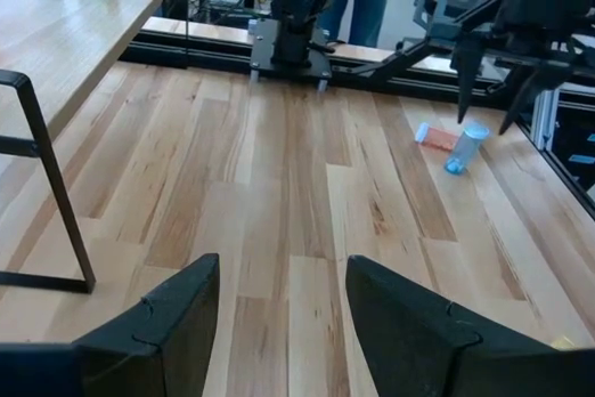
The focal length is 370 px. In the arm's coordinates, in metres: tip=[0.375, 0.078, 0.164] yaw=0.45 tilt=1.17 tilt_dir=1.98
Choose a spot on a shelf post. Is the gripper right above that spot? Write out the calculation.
Shelf post: pixel (60, 194)
Going straight down, the gripper lands: below the picture
Gap right in the picture ≈ -0.120 m
Gap up in the picture ≈ 0.097 m
Picture right, in the arm's axes = (cos(yaw), sin(yaw)) = (cos(0.45), sin(0.45)) = (0.900, 0.435)
Picture up, in the arm's axes = (-sin(yaw), cos(yaw)) = (-0.435, 0.900)
Move = gap right × picture right + gap up × picture up = -0.120 × (0.900, 0.435) + 0.097 × (-0.435, 0.900) = (-0.150, 0.035) m
Target = tip + move = (0.375, 0.078) + (-0.150, 0.035) = (0.225, 0.113) m
Length of the move = √((-0.150)² + 0.035²) = 0.154 m
Lined up (within 0.02 m)? 0.154 ≥ 0.02, so no
